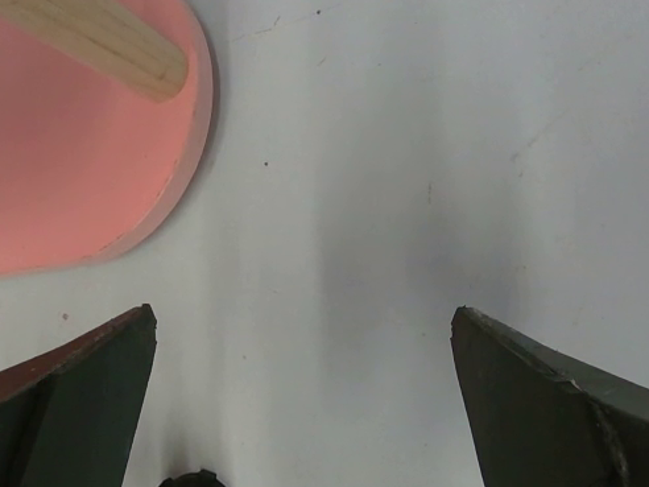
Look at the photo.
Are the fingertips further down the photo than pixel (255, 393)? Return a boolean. False.
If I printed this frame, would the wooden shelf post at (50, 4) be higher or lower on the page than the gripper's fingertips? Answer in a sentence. In the frame, the wooden shelf post at (50, 4) appears higher than the gripper's fingertips.
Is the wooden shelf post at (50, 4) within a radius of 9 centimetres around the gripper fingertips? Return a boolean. false
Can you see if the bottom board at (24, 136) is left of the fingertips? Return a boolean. true
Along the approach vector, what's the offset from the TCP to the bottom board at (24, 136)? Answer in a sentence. The fingertips would come level with the bottom board at (24, 136) after a forward move of 16.5 centimetres.
